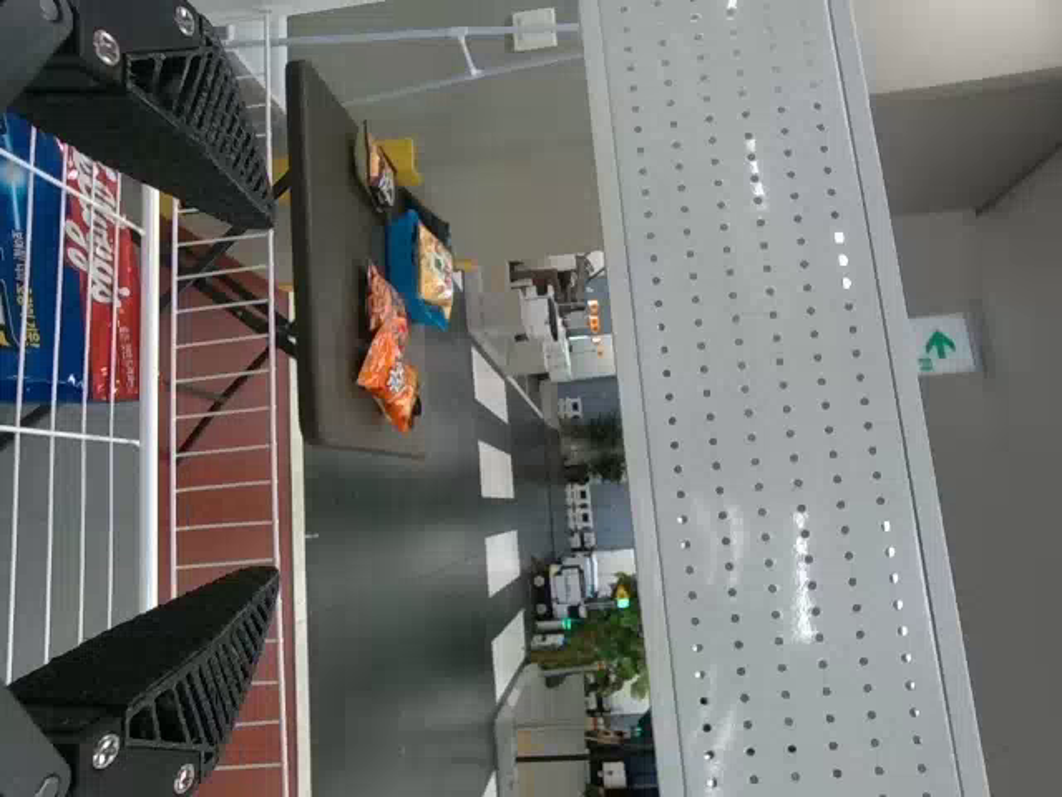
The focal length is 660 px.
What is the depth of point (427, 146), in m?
1.792
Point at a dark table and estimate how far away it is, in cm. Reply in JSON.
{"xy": [332, 349], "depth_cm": 124.0}
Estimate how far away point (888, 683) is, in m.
0.393
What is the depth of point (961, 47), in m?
1.597
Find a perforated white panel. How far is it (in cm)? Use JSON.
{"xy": [764, 417], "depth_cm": 42.5}
